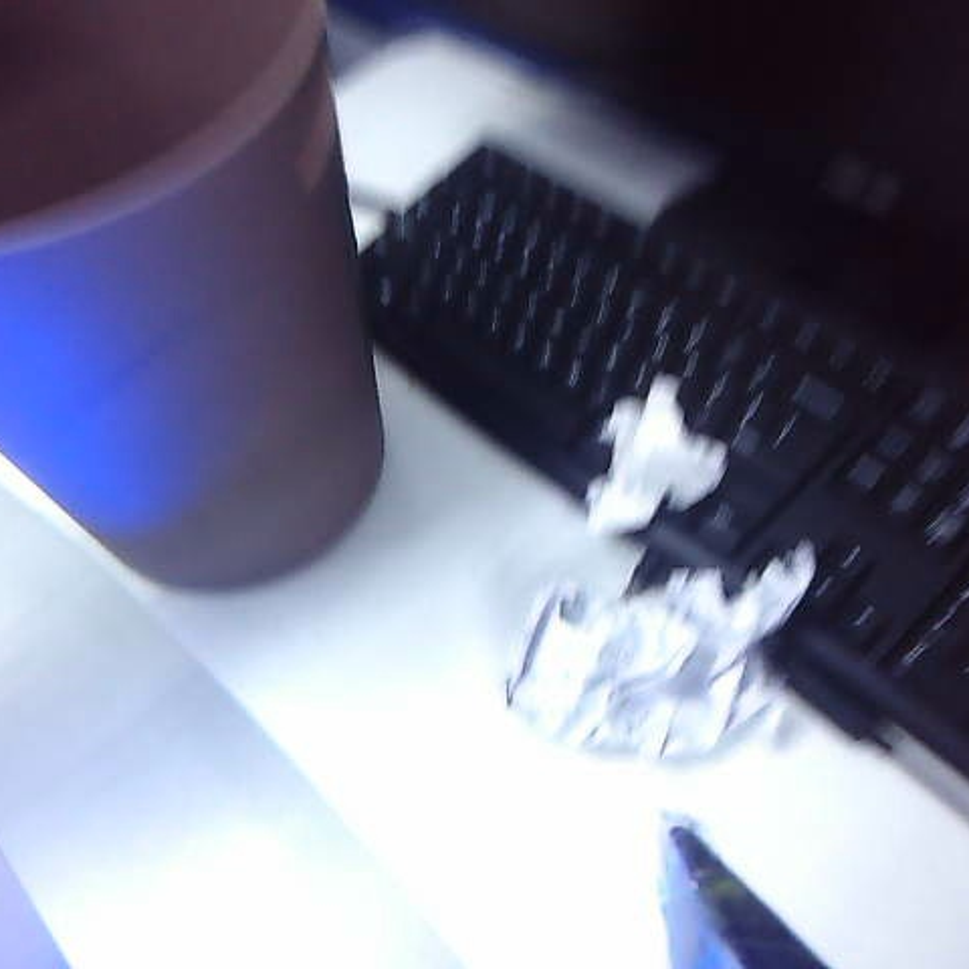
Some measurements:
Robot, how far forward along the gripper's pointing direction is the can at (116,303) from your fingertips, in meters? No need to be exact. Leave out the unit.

0.20

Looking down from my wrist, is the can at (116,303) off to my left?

Yes

